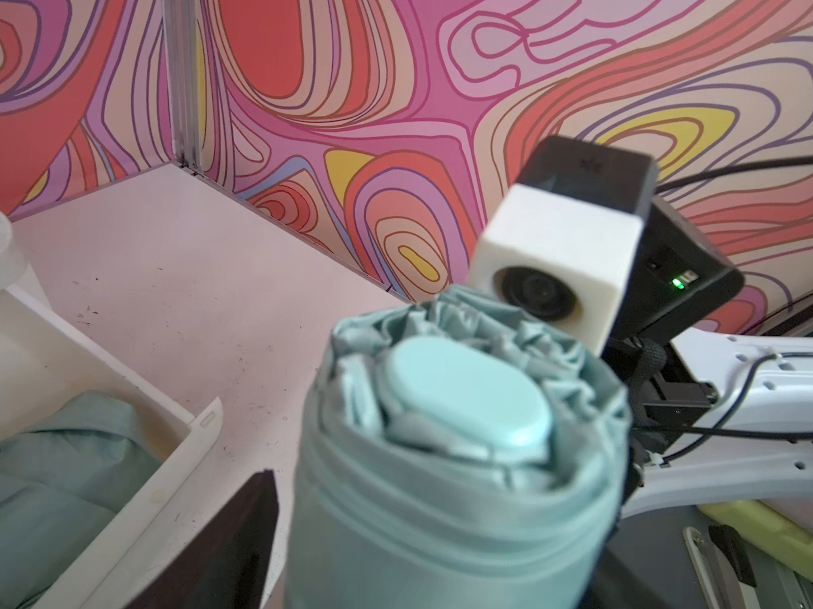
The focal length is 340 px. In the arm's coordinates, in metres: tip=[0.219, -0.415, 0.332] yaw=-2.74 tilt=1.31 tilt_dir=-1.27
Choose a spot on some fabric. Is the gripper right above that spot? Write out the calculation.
Fabric: at (25, 512)
Spot straight below the gripper: below the picture
Offset right in the picture ≈ -0.129 m
Offset up in the picture ≈ 0.013 m
Picture right, in the arm's axes = (cos(yaw), sin(yaw)) = (cos(-2.74), sin(-2.74)) = (-0.920, -0.391)
Picture up, in the arm's axes = (-sin(yaw), cos(yaw)) = (0.391, -0.920)
Move = offset right × picture right + offset up × picture up = -0.129 × (-0.920, -0.391) + 0.013 × (0.391, -0.920) = (0.124, 0.038) m
New position = tip + move = (0.219, -0.415) + (0.124, 0.038) = (0.343, -0.377) m
Length of the move = √(0.124² + 0.038²) = 0.130 m
Lined up (within 0.02 m)? 0.130 ≥ 0.02, so no
